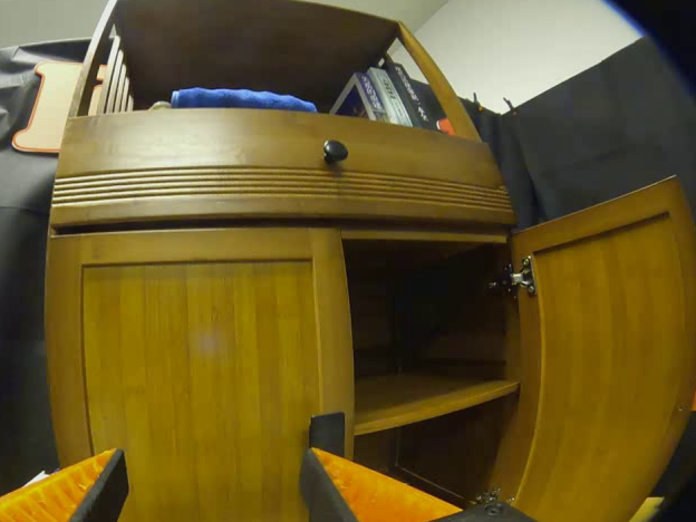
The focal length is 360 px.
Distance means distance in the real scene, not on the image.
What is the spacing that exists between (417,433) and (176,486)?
543 mm

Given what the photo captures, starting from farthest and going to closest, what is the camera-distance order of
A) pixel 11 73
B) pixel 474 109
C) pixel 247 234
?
pixel 474 109, pixel 11 73, pixel 247 234

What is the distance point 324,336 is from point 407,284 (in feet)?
1.324

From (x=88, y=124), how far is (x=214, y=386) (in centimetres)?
33.0

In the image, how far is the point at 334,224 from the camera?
0.351m

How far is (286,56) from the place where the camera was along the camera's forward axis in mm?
675

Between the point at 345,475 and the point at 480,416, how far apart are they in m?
0.476

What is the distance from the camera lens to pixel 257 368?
0.932 ft

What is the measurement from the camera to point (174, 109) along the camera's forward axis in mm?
324

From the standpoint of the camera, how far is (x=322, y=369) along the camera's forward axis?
0.309 metres

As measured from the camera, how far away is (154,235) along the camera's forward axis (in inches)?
10.60

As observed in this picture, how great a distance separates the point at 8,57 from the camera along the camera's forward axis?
462mm

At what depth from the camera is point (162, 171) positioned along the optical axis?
11.39 inches

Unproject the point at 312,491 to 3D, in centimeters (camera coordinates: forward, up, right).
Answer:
(12.3, -10.9, -0.5)

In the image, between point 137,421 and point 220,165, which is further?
point 220,165

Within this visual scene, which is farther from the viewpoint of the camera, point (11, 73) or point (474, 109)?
point (474, 109)

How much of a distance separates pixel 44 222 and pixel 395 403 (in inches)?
27.02

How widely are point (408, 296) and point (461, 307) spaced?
0.147m

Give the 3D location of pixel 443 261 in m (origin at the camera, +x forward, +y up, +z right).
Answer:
(0.597, 0.002, 0.165)

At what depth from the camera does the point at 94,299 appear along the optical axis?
0.235 metres

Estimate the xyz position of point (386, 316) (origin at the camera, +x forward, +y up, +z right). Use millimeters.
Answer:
(714, -122, 81)

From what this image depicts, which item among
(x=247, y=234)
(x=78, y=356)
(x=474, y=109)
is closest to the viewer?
(x=78, y=356)

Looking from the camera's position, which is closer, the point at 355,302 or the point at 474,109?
the point at 355,302
